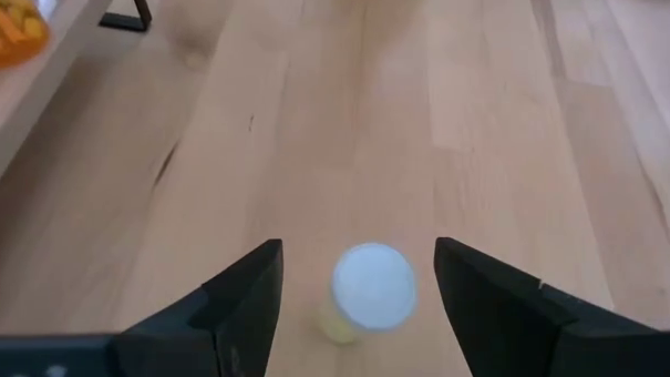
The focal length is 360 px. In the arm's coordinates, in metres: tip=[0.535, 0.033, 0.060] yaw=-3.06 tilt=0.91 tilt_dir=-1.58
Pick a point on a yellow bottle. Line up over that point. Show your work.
Yellow bottle: at (369, 291)
Going straight down, the gripper lands at: (368, 255)
Gap right in the picture ≈ -0.001 m
Gap up in the picture ≈ -0.011 m
Picture right, in the arm's axes = (cos(yaw), sin(yaw)) = (cos(-3.06), sin(-3.06)) = (-0.997, -0.082)
Picture up, in the arm's axes = (-sin(yaw), cos(yaw)) = (0.082, -0.997)
Move = gap right × picture right + gap up × picture up = -0.001 × (-0.997, -0.082) + (-0.011) × (0.082, -0.997) = (0.000, 0.011) m
Target = tip + move = (0.535, 0.033) + (0.000, 0.011) = (0.535, 0.044) m
Distance to move = √(0.000² + 0.011²) = 0.011 m
Already lined up (within 0.02 m)? 0.011 < 0.02, so yes
